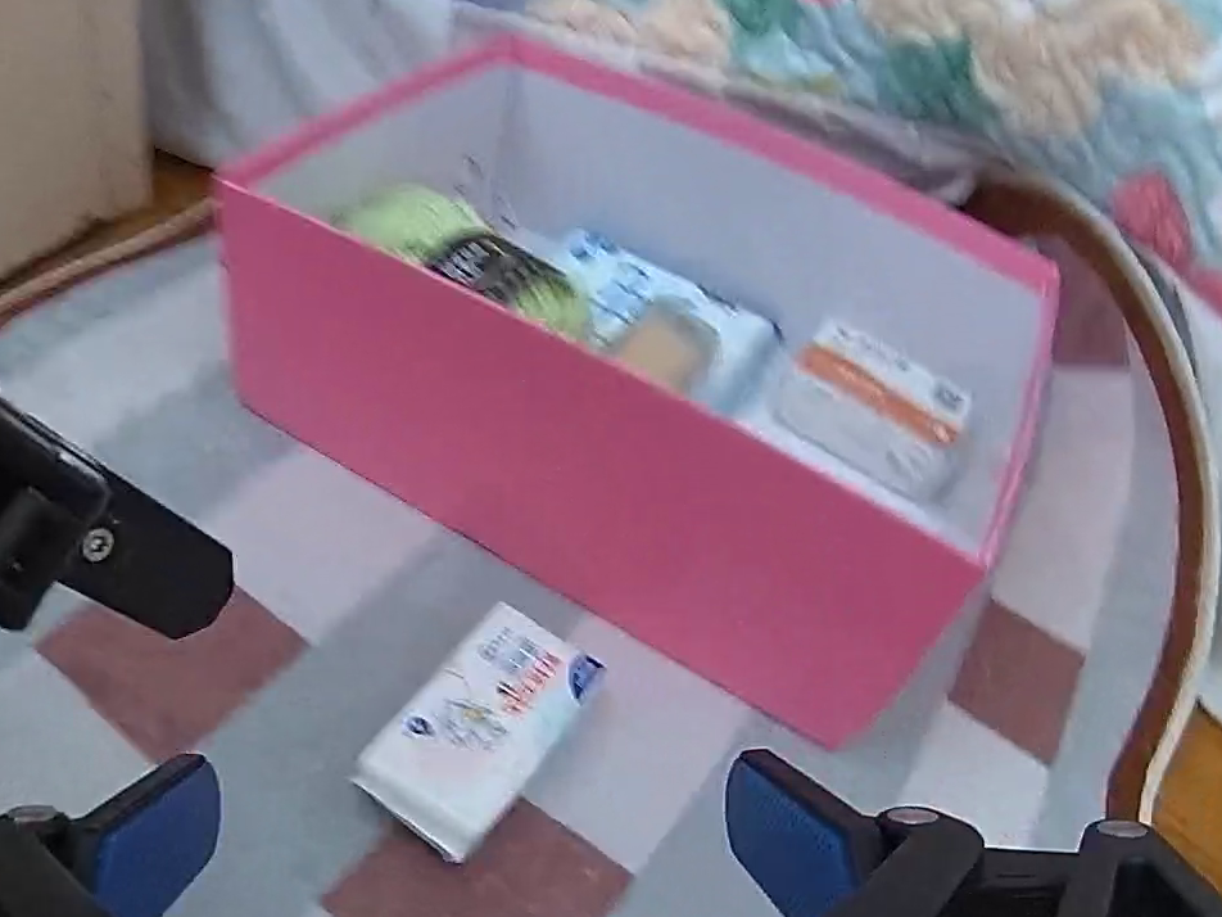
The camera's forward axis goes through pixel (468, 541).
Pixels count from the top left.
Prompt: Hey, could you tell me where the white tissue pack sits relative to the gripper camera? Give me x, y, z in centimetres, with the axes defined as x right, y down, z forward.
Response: 0.1, 5.3, 28.1

